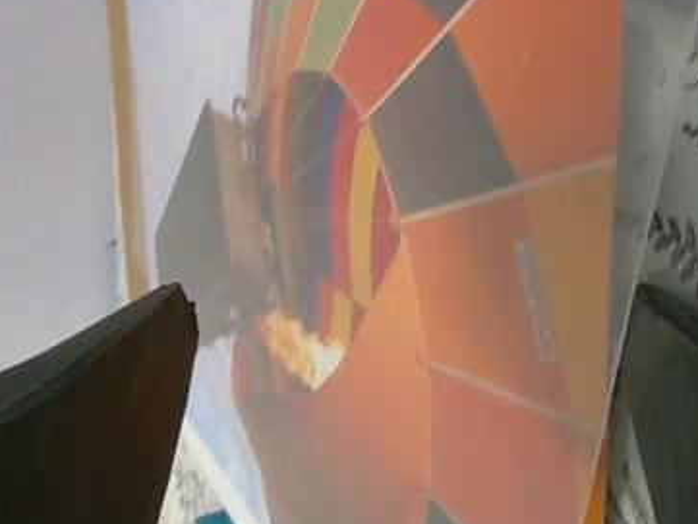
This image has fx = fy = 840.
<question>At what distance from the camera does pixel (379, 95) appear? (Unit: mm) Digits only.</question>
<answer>217</answer>
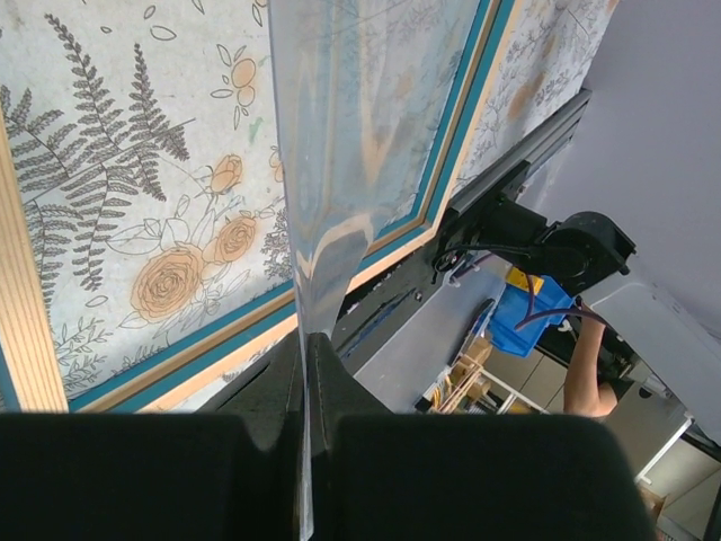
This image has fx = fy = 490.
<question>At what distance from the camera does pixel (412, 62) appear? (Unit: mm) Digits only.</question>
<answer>295</answer>
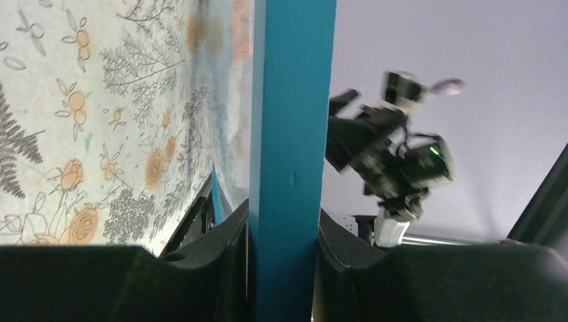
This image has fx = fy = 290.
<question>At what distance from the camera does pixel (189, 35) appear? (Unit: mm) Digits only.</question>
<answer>336</answer>
